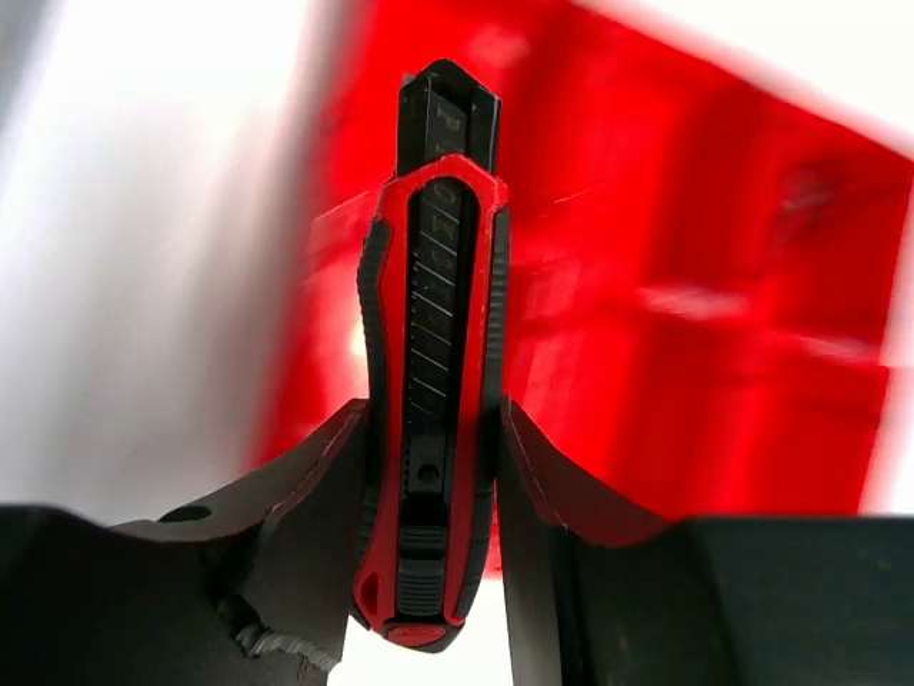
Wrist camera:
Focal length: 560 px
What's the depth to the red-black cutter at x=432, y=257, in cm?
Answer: about 12.6 centimeters
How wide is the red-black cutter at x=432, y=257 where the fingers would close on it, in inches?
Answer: about 1.2 inches
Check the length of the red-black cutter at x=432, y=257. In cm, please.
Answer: about 14.1 centimeters
